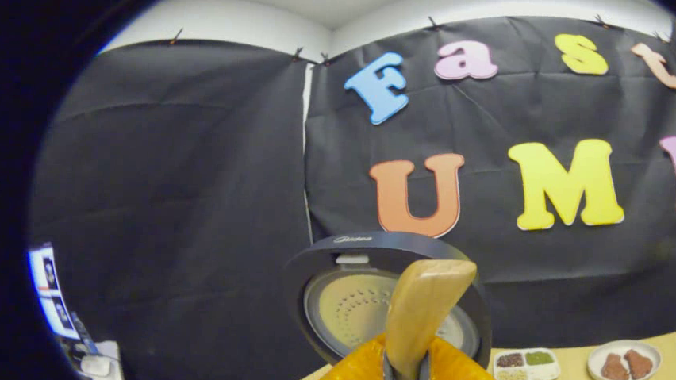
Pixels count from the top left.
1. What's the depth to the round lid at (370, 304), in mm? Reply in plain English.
From the viewpoint of this photo, the round lid at (370, 304) is 178 millimetres away.
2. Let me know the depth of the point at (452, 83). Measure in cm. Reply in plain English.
The point at (452, 83) is at a depth of 74.5 centimetres.
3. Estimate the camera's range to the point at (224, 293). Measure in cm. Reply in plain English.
Along the camera's viewing axis, the point at (224, 293) is 66.9 centimetres out.
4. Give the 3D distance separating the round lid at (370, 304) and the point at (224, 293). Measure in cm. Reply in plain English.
A straight line from the round lid at (370, 304) to the point at (224, 293) would be 66.8 centimetres long.
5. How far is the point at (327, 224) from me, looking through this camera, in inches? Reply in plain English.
The point at (327, 224) appears at a camera distance of 34.3 inches.
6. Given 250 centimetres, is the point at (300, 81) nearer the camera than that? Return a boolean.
True
